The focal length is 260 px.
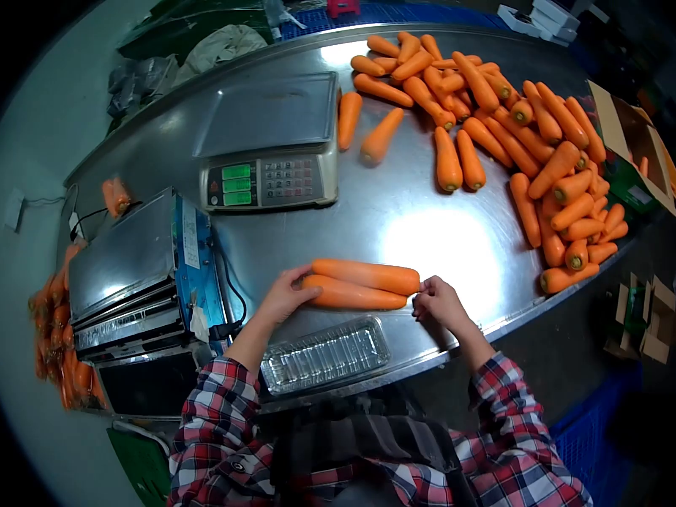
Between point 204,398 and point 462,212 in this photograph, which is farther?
point 462,212

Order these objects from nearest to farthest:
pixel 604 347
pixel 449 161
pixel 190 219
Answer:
pixel 190 219, pixel 449 161, pixel 604 347

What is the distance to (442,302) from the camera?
412mm

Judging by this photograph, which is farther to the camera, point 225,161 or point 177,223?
point 225,161

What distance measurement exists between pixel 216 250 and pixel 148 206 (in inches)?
7.64

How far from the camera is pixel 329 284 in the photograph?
0.471m

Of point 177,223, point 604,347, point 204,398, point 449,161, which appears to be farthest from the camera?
point 604,347

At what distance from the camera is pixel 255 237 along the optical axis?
58.5 cm

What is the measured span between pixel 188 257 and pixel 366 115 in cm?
56.1

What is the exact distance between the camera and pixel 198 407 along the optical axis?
0.259 meters

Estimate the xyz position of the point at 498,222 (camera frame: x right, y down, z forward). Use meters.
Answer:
(0.369, -0.073, 0.518)

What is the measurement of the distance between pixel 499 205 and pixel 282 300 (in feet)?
1.721

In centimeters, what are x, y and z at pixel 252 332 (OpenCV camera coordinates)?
(-13.2, 11.8, 37.0)

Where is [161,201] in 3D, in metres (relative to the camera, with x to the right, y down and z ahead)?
(-0.339, -0.096, 0.406)

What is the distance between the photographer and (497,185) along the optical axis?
537mm

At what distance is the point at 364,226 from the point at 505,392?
0.411 metres

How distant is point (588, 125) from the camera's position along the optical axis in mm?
313

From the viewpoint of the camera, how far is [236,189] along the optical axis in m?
0.545

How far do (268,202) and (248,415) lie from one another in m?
0.416

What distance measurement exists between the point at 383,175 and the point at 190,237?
0.434 meters

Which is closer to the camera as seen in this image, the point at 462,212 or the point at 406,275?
the point at 406,275

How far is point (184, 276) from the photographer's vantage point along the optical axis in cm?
40.0

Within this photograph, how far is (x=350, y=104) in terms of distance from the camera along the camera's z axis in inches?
22.29
